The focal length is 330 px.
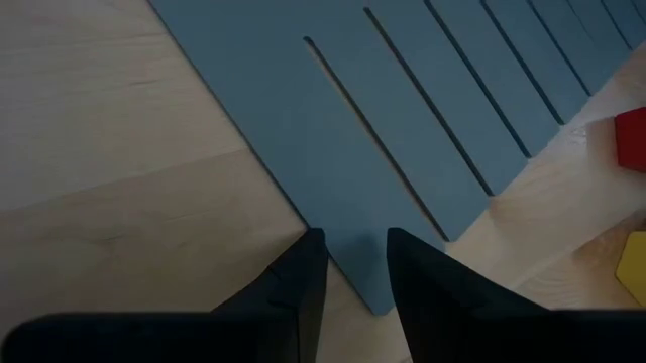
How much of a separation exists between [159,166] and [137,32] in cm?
4.3

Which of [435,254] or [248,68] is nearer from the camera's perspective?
[435,254]

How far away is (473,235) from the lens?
0.139 metres

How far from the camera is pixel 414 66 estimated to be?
0.136m

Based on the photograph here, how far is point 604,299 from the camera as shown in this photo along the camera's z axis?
0.164 metres

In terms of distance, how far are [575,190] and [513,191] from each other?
0.050 meters

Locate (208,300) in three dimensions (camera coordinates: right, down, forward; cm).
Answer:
(-3.4, 3.4, 9.6)

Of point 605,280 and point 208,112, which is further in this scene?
point 605,280

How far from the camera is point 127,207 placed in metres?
0.092

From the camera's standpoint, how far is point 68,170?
88 mm

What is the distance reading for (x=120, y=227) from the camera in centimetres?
9.1

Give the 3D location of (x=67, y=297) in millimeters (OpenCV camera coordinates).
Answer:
(-67, 29, 83)

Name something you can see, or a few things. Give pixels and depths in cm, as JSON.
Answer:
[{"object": "grey slotted sheet", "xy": [405, 131], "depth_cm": 13.0}]

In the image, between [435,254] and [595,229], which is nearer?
[435,254]

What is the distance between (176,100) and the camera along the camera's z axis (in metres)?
0.102

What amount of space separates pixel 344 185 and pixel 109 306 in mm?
78

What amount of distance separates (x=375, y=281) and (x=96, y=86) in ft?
0.353

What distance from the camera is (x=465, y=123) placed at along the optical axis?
0.143 meters
